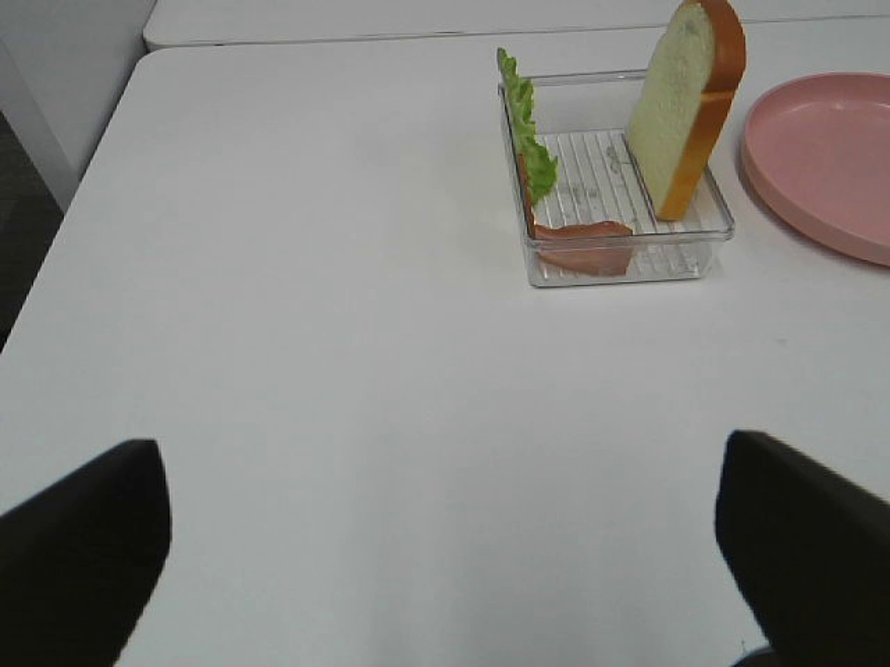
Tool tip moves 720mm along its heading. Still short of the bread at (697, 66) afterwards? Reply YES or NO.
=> NO.
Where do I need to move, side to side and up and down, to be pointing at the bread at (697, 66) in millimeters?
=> Right: 170mm; up: 57mm.
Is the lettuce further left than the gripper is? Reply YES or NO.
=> NO.
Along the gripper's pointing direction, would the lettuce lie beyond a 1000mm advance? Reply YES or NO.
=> NO.
